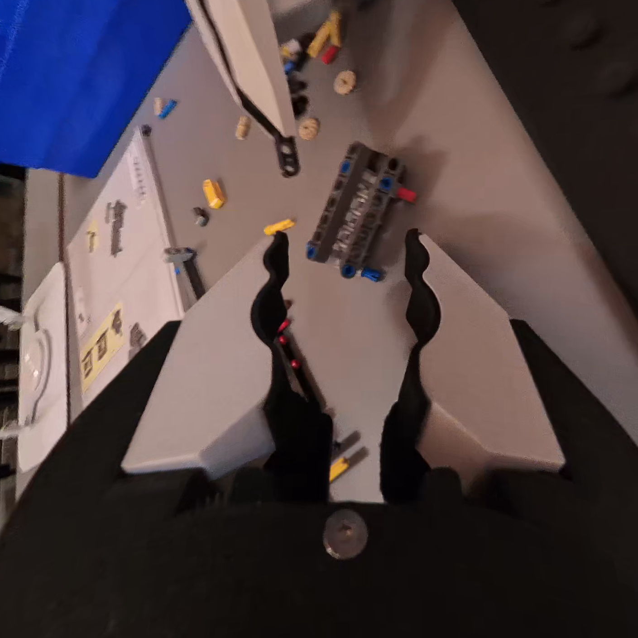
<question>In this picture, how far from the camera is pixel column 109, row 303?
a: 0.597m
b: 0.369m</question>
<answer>b</answer>
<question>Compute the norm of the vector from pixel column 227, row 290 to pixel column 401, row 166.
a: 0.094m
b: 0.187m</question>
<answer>a</answer>
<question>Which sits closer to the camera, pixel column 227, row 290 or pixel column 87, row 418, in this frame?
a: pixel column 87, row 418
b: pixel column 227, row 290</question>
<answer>a</answer>
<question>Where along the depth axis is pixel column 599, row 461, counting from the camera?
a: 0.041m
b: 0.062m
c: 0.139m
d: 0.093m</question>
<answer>b</answer>
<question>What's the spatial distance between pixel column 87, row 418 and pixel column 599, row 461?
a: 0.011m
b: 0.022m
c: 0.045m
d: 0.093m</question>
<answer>d</answer>
